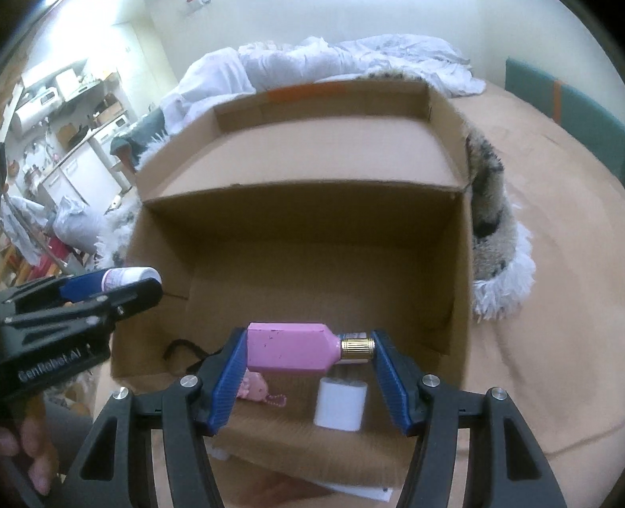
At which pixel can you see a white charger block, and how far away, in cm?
[340, 403], 17.2 cm

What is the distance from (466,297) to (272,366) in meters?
0.107

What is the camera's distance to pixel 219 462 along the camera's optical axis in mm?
163

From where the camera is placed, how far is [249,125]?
0.295m

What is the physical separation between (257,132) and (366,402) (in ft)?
1.008

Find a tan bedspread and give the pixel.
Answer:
(559, 274)

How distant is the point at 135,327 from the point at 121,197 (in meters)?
2.742

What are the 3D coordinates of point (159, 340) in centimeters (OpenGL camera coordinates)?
(-17.1, -9.3, -22.0)

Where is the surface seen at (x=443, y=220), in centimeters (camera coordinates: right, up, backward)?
(9.5, 2.6, -15.8)

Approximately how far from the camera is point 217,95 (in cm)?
47.6

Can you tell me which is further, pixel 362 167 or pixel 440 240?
pixel 440 240

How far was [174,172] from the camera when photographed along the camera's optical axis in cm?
23.3

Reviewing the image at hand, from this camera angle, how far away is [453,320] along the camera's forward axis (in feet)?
0.419

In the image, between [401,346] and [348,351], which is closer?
[348,351]

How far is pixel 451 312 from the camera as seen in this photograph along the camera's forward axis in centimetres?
13.6

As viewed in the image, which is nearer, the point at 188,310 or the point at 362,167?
the point at 362,167

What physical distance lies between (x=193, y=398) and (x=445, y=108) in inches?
10.26

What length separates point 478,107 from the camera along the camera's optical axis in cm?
60.1

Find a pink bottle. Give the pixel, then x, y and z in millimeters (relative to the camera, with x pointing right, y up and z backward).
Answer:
(291, 348), at (-9, -42, -103)

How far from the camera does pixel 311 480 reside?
0.095 meters

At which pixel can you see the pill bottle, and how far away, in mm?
(132, 276), 125 mm

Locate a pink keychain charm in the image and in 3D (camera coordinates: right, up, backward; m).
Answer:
(255, 388), at (-0.054, -0.127, -0.203)
